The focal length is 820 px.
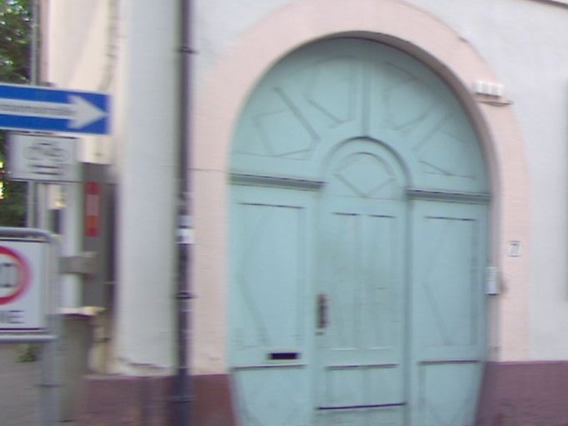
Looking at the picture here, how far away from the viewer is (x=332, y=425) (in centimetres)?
667

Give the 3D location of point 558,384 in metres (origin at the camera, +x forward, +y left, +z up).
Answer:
(7.09, -2.47, -1.50)

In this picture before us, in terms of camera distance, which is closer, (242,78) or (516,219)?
(242,78)

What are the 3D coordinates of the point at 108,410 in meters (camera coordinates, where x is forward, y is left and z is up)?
(5.95, 1.16, -1.31)

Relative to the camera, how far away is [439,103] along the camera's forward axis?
717 cm

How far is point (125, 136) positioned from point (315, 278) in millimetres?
1722

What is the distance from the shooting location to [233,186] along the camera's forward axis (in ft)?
21.5

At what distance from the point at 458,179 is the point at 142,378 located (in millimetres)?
3068

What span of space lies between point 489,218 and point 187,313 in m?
2.71

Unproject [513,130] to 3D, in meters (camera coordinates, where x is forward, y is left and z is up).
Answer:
(7.13, -2.02, 0.73)

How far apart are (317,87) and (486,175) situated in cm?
165

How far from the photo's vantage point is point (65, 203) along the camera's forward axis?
634cm

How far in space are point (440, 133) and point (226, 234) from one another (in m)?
2.06

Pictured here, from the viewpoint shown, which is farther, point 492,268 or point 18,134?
point 492,268

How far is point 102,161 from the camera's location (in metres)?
6.75

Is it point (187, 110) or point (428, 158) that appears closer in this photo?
point (187, 110)

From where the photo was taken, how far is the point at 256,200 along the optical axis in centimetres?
658

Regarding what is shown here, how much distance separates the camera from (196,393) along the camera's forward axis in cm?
612

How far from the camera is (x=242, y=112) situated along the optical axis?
6626 mm

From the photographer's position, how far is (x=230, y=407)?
6.39m

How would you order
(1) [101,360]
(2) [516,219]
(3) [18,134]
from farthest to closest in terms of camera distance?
1. (2) [516,219]
2. (1) [101,360]
3. (3) [18,134]

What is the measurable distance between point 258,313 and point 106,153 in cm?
154

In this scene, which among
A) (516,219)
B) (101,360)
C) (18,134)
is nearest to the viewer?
(18,134)
